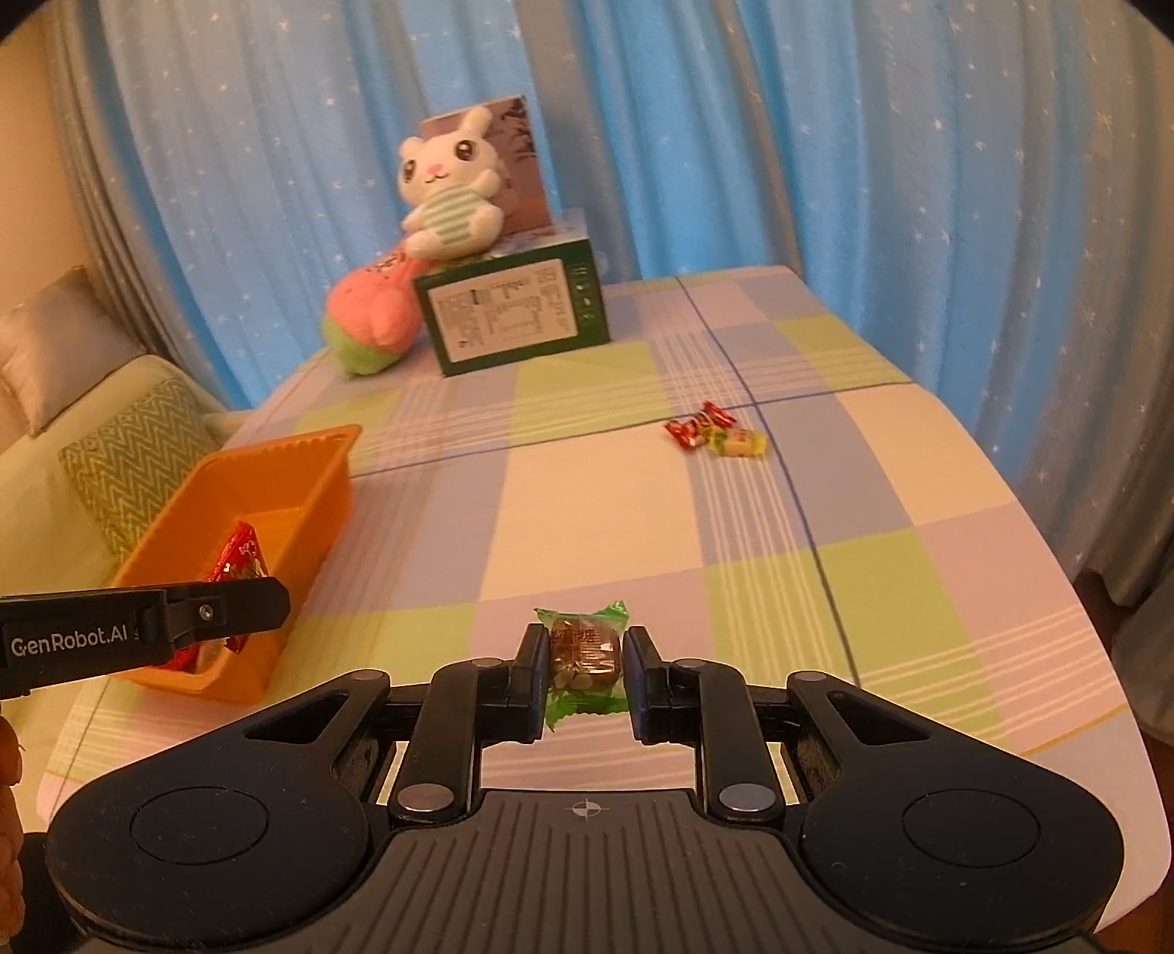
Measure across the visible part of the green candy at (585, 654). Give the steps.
Real size ~ 2.6 cm
Edges: (582, 614), (591, 713)
Size in the image = sqrt((591 - 582)**2 + (713 - 614)**2) = 99 px
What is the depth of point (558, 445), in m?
0.474
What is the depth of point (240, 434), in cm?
65.6
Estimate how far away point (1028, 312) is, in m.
0.688
